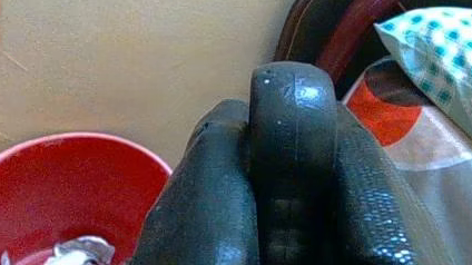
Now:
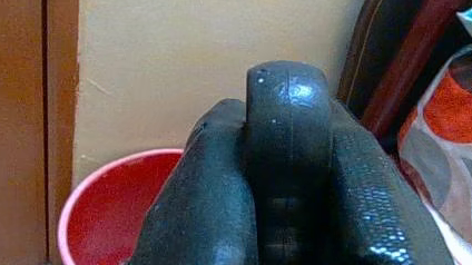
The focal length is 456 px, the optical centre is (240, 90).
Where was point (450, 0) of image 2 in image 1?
[370, 11]
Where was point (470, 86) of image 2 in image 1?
[381, 94]
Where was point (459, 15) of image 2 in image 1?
[375, 25]
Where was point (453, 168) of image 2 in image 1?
hidden
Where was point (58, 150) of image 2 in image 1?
out of view
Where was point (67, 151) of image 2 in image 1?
out of view
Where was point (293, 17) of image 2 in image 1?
[222, 12]
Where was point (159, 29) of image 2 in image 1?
[83, 11]
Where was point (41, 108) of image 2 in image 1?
out of view
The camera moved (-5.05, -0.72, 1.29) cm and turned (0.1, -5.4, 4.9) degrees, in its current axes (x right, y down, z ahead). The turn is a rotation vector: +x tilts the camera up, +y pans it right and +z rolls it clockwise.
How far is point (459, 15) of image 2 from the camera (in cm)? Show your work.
Same point in image 1: (375, 25)
Lens distortion: small
Without the rotation = (375, 25) rotated by (-0.1, 5.4, -4.9) degrees = (417, 10)
Parallax in x = 417 − 459 = -42 px
Pixels from centre = 417 − 240 = 177 px
Depth = (focal length × move right − pixels from centre × move ahead) ÷ parallax = (456 × (-5.05) − 177 × 1.29) ÷ (-42) = (-2302.8 − 228.33) ÷ (-42) = -2531.13 ÷ (-42) = 60.3 cm
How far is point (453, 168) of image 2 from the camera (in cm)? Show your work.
Same point in image 1: hidden, so can't triangulate
Estimated depth ≈ 62.7 cm
